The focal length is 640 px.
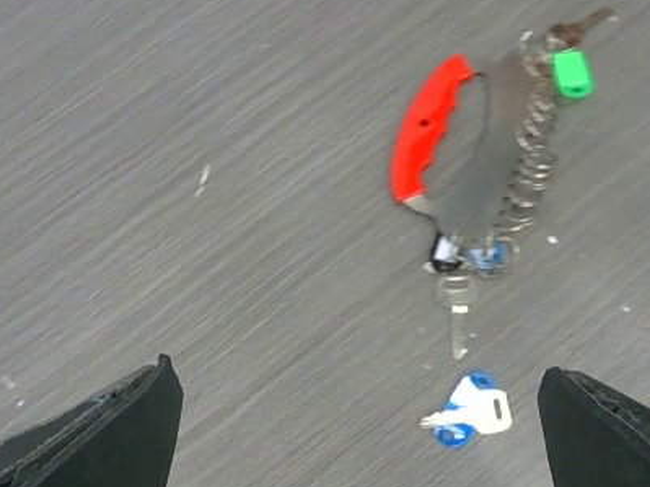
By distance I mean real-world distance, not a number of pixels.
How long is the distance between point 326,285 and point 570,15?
0.26 metres

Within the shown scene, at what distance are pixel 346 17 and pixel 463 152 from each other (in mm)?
141

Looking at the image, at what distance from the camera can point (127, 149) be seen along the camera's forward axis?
0.48 m

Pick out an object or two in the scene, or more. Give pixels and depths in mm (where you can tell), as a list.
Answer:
- blue key (471,409): 366 mm
- green key (570,70): 431 mm
- silvery chain (531,155)
- small silvery key (458,310): 392 mm
- red curved clip (430,131): 434 mm

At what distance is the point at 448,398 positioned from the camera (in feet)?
1.23

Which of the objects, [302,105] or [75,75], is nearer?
[302,105]

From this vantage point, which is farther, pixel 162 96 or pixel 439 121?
pixel 162 96

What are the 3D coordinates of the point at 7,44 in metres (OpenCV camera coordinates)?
(-0.246, -0.153, 0.532)

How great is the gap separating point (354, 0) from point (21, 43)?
26.1 centimetres

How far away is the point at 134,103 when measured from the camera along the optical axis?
49.1 centimetres

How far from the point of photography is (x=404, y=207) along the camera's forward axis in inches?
16.68

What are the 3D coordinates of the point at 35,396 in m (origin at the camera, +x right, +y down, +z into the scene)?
(-0.188, 0.100, 0.422)

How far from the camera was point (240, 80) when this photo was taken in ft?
1.58

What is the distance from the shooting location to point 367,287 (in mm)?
408

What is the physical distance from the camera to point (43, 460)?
9.0cm

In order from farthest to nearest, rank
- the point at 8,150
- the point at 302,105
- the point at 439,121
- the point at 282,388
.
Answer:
1. the point at 8,150
2. the point at 302,105
3. the point at 439,121
4. the point at 282,388

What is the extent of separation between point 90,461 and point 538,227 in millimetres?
352

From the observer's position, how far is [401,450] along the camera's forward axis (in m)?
0.37
